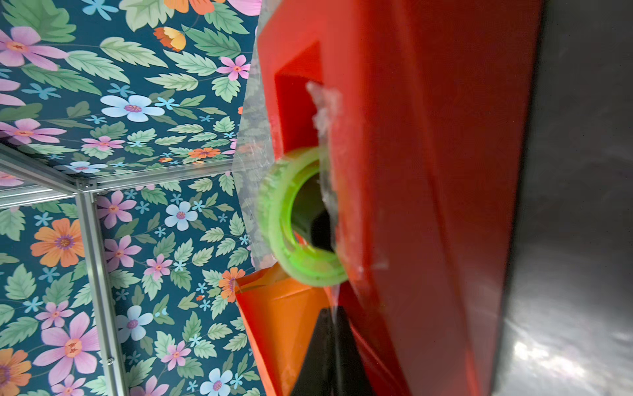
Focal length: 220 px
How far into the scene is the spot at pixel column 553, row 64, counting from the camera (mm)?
Roughly 63 mm from the viewpoint.
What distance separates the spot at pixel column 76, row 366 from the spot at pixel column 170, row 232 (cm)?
Best guess: 34.7 cm.
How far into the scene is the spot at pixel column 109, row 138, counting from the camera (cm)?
The camera is 45.4 cm from the spot at pixel column 109, row 138.
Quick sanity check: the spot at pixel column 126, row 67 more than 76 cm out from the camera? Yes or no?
no
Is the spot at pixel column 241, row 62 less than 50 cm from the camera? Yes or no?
yes
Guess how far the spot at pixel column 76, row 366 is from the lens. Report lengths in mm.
553 mm.
